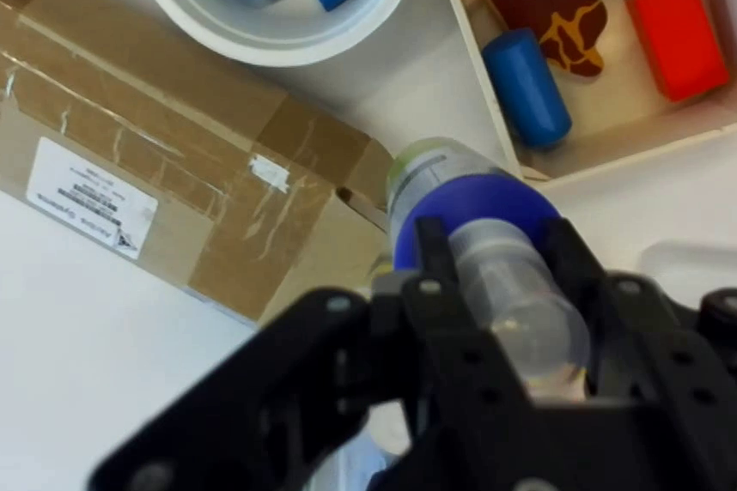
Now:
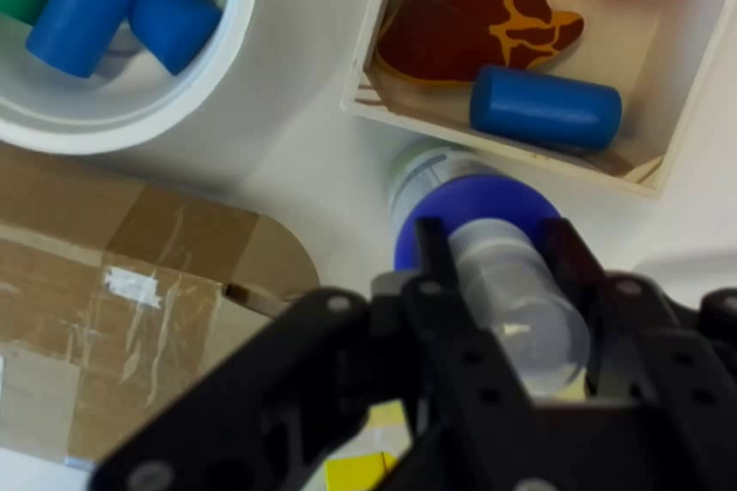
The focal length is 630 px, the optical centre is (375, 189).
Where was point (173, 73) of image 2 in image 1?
[327, 10]
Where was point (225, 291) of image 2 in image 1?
[337, 191]
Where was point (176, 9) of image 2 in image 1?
out of view
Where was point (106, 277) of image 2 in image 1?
[252, 161]
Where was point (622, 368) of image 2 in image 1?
on the gripper
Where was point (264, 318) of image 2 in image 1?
[361, 218]
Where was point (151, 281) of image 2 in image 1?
[284, 171]
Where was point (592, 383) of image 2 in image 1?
on the gripper
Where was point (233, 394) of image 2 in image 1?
on the gripper
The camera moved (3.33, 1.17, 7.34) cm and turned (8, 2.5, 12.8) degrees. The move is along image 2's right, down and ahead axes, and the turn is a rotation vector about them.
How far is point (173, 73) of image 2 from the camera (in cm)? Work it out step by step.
In image 1: (327, 10)
Lens distortion: small
Corrected for the turn = (327, 10) rotated by (-8, -2.5, -12.8) degrees = (273, 118)
Parallax in x = 273 − 173 = 100 px
Pixels from centre = 273 − 375 = -102 px
Depth = (focal length × move right − pixels from centre × move ahead) / parallax = (630 × 3.33 − (-102) × 7.34) / 100 = (2097.9 − (-748.68)) / 100 = 2846.58 / 100 = 28.5 cm
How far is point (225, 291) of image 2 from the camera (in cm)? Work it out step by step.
In image 1: (337, 191)
Lens distortion: small
Corrected for the turn = (337, 191) rotated by (-8, -2.5, -12.8) degrees = (320, 291)
Parallax in x = 320 − 225 = 95 px
Pixels from centre = 320 − 375 = -55 px
Depth = (focal length × move right − pixels from centre × move ahead) / parallax = (630 × 3.33 − (-55) × 7.34) / 95 = (2097.9 − (-403.7)) / 95 = 2501.6 / 95 = 26.3 cm
